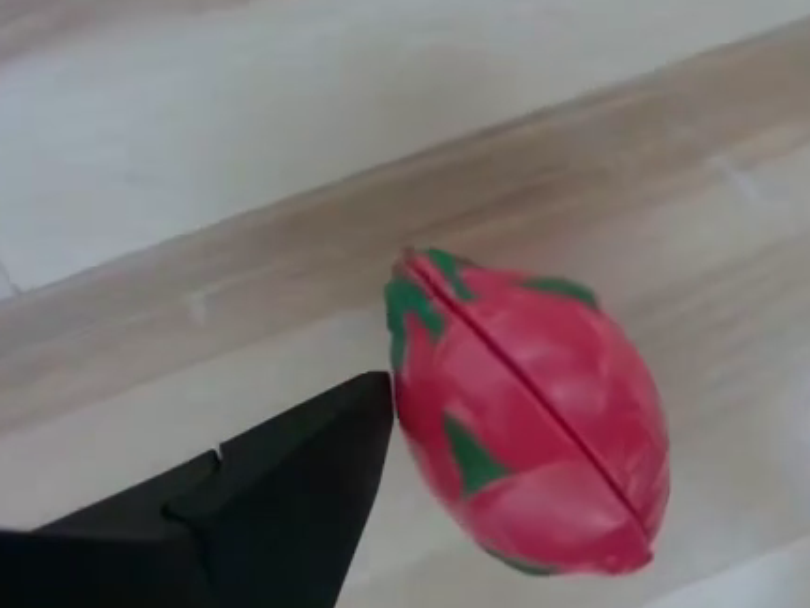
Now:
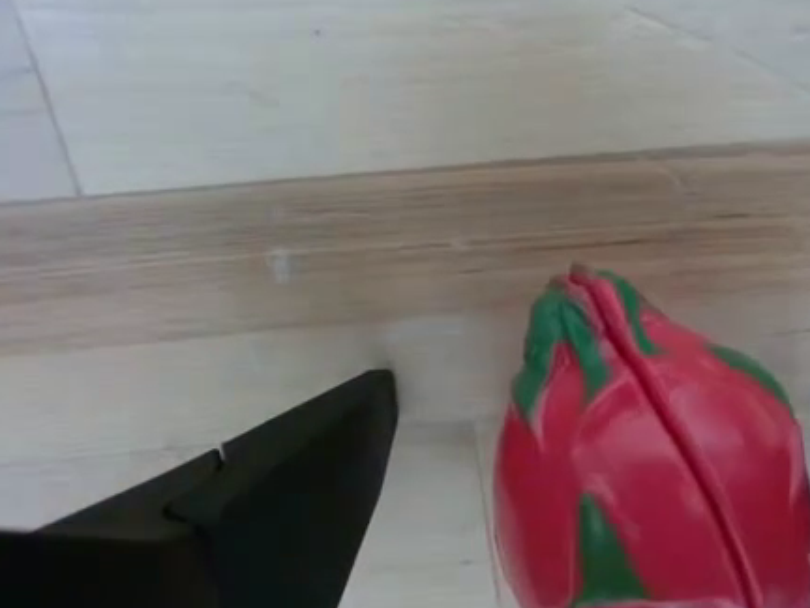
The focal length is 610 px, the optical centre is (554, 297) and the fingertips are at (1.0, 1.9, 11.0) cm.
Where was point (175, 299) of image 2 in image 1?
[123, 354]
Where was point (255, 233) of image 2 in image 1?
[171, 285]
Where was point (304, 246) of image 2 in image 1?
[214, 285]
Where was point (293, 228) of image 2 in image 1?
[199, 273]
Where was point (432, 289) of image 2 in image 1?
[327, 292]
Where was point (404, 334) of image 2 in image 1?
[314, 335]
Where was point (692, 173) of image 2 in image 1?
[508, 143]
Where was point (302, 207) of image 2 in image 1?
[202, 255]
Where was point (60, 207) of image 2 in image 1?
[7, 307]
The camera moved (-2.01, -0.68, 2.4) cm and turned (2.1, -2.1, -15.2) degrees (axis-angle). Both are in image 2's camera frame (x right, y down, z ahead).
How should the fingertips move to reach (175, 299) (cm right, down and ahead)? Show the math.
Same point in image 1: (123, 354)
Lens distortion: small
Corrected for the turn = (123, 354) rotated by (-2.1, 2.1, 15.2) degrees = (152, 265)
Disparity in y = 265 − 299 = -34 px
Pixels from centre = 265 − 297 = -32 px
Depth = (focal length × move down − pixels from centre × move ahead) / disparity = (610 × (-0.68) − (-32) × 2.4) / (-34) = (-414.8 − (-76.8)) / (-34) = -338 / (-34) = 9.9 cm
Right of the camera = (x − centre x) × depth / focal length = (175 − 554) × 9.9 / 610 = -6.2 cm
Down from the camera = (y − centre y) × depth / focal length = (299 − 297) × 9.9 / 610 = 0.0 cm
Offset = (right, down, depth) − fingertips = (-6.2, 0.0, 9.9) − (1.0, 1.9, 11.0) = (-7.2, -1.9, -1.1) cm
Is that point where the fingertips would close? no
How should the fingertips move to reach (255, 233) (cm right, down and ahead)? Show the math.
Same point in image 1: (171, 285)
Lens distortion: small
Corrected for the turn = (171, 285) rotated by (-2.1, 2.1, 15.2) degrees = (215, 212)
Disparity in x = 215 − 255 = -40 px
Pixels from centre = 215 − 554 = -339 px
Depth = (focal length × move right − pixels from centre × move ahead) / disparity = (610 × (-2.01) − (-339) × 2.4) / (-40) = (-1226.1 − (-813.6)) / (-40) = -412.5 / (-40) = 10.3 cm
Right of the camera = (x − centre x) × depth / focal length = (255 − 554) × 10.3 / 610 = -5.0 cm
Down from the camera = (y − centre y) × depth / focal length = (233 − 297) × 10.3 / 610 = -1.1 cm
Offset = (right, down, depth) − fingertips = (-5.0, -1.1, 10.3) − (1.0, 1.9, 11.0) = (-6.0, -3.0, -0.7) cm
Is that point where the fingertips would close? no
